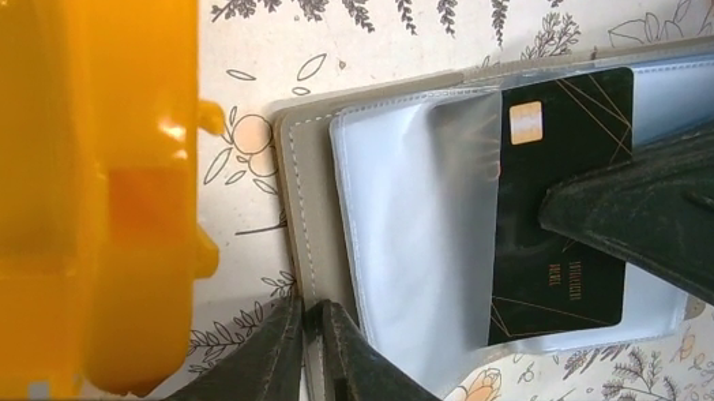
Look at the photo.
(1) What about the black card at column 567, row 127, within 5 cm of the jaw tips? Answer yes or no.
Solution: no
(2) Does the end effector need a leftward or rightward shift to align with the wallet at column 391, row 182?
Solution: right
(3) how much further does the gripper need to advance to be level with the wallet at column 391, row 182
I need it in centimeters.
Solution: 2.4 cm
